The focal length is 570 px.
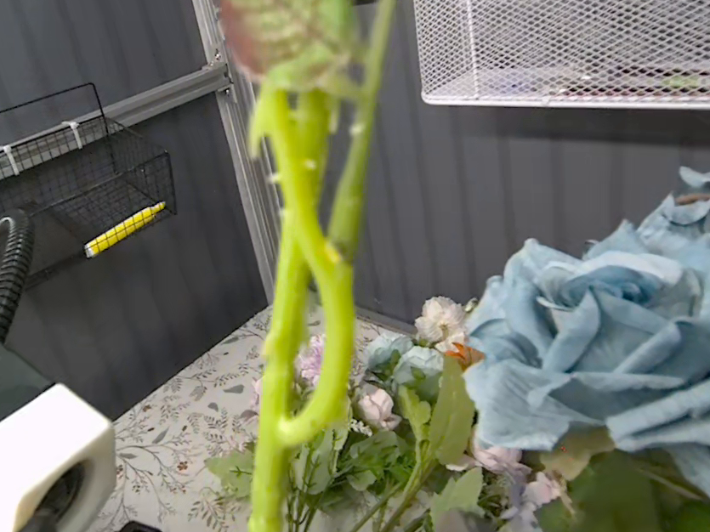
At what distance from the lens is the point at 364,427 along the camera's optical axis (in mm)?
590

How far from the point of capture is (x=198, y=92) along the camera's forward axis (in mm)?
833

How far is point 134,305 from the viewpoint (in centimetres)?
84.3

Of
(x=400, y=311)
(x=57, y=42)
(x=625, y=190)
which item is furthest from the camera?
(x=400, y=311)

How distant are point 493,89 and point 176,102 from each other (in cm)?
48.7

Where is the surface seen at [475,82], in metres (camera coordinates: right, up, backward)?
(0.103, 0.156, -0.529)

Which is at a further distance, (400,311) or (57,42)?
(400,311)

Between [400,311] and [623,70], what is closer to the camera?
[623,70]

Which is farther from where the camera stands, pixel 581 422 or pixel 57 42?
pixel 57 42

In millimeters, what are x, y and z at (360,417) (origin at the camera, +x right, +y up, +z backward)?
(-1, -141, -598)

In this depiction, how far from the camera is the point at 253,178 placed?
94.7 centimetres

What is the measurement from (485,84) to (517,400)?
15.64 inches

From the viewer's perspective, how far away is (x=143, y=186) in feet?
2.44

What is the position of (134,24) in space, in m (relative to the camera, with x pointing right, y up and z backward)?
(-0.315, 0.323, -0.752)

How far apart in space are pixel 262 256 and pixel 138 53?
1.282 feet

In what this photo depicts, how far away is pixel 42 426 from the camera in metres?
0.13

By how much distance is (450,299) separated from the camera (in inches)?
30.42

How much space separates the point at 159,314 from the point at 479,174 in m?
0.52

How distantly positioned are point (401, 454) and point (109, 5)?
64.3cm

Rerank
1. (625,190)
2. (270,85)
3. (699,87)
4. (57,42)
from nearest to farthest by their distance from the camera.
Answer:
(270,85) → (699,87) → (625,190) → (57,42)

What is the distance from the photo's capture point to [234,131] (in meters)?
0.91

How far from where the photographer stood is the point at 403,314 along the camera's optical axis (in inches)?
35.92

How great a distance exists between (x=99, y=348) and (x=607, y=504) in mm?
754
